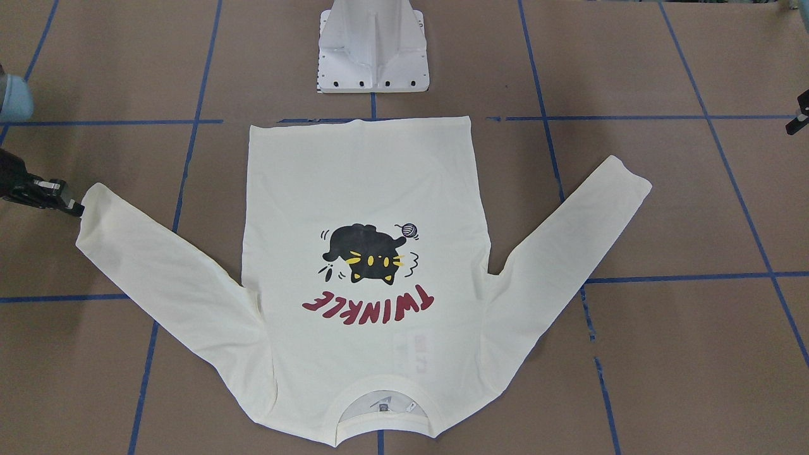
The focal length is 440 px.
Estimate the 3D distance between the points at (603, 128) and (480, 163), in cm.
31.7
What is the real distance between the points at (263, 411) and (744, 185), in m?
1.10
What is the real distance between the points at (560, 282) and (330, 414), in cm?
49.2
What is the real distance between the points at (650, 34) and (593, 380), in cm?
92.8
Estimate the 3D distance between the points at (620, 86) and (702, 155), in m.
0.25
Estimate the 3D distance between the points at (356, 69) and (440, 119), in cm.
23.8
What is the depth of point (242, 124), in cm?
97.1
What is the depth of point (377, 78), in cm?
100.7
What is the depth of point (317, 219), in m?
0.88
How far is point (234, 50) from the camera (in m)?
1.07
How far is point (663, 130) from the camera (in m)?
1.02
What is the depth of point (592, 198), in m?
0.93
